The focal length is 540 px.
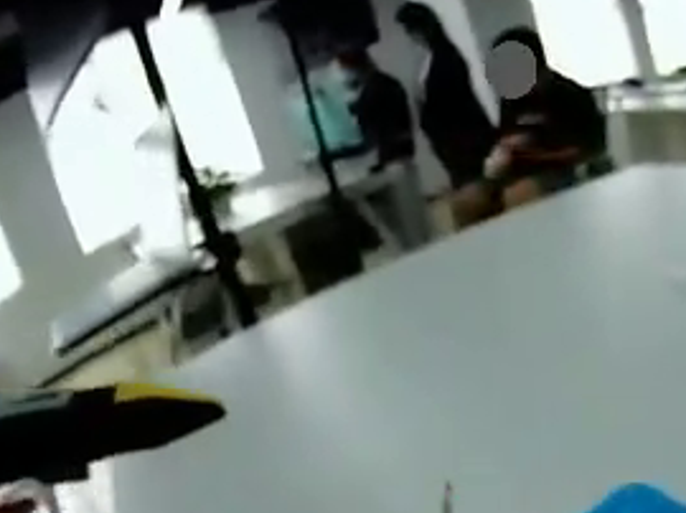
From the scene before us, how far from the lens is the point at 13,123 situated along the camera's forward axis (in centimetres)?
367.2

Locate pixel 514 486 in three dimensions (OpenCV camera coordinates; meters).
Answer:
(0.104, 0.139, 0.294)

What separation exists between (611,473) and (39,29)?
1113 mm

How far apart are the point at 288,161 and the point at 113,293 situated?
3677 mm

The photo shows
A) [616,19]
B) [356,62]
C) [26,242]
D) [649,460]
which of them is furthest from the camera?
[616,19]

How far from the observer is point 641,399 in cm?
32.8

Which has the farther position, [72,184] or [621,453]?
[72,184]

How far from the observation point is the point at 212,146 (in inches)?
167.43

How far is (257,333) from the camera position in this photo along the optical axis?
2.485 feet

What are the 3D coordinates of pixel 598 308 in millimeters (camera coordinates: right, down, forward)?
(251, 44, 488)

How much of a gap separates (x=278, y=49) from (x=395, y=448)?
1.914m

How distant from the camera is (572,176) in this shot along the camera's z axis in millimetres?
2122

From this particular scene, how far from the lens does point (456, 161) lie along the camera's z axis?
2557 mm

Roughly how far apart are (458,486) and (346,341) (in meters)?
0.313

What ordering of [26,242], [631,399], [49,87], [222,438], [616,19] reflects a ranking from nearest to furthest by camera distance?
[631,399] < [222,438] < [49,87] < [26,242] < [616,19]

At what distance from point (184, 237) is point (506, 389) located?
1.754 ft

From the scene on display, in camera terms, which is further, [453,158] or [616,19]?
[616,19]

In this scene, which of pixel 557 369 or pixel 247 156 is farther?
pixel 247 156

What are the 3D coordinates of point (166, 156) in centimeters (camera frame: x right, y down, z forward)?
(-27.5, -16.6, 80.3)

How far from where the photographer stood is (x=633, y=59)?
16.922 ft

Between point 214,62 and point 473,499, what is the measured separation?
442.1 cm

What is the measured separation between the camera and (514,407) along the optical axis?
37.6cm

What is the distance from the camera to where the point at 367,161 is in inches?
93.11
